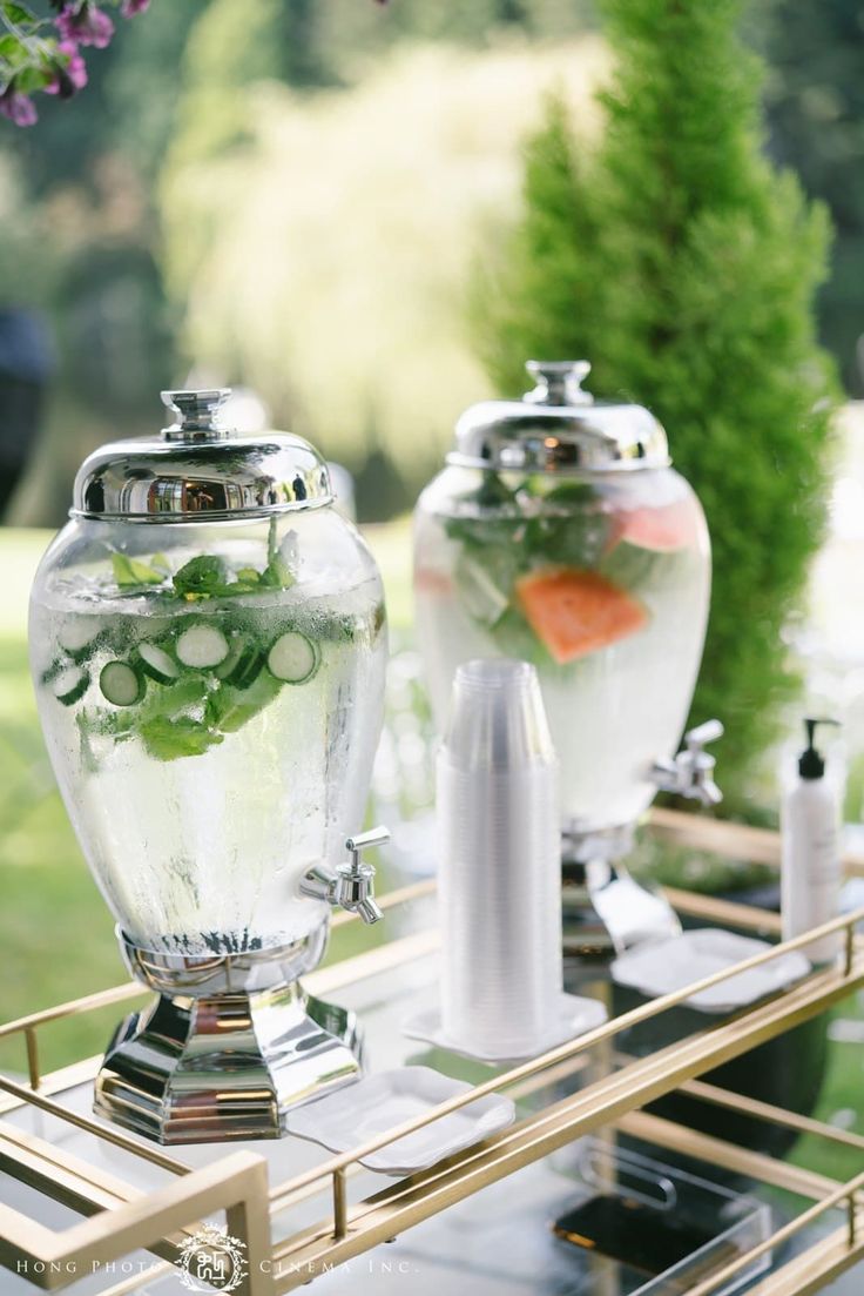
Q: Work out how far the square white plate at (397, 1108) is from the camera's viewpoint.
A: It's roughly 1.62 m from the lens.
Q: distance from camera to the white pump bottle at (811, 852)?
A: Somewhere near 1.87 m.
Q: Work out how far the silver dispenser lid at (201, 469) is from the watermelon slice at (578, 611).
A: Straight line: 0.40 m.
